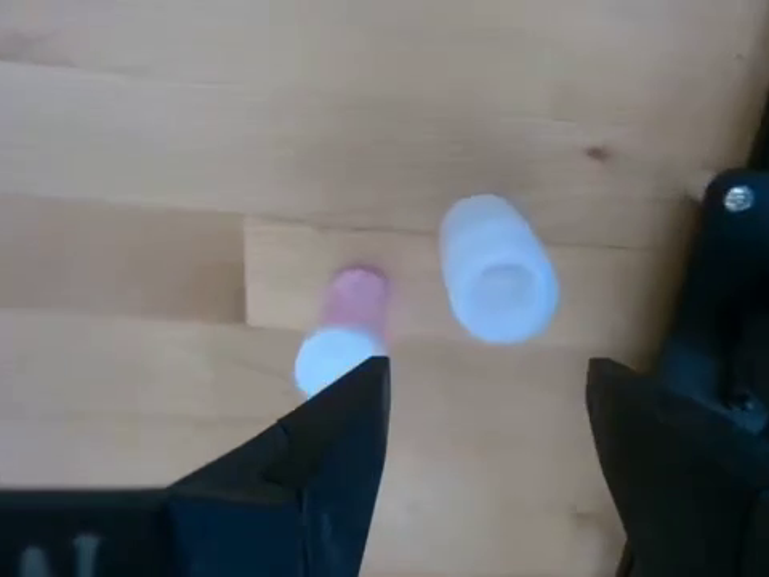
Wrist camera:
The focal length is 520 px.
<question>Under 3 cm from my fingertips to the white cap at (337, 347)? Return a boolean.</question>
<answer>False</answer>
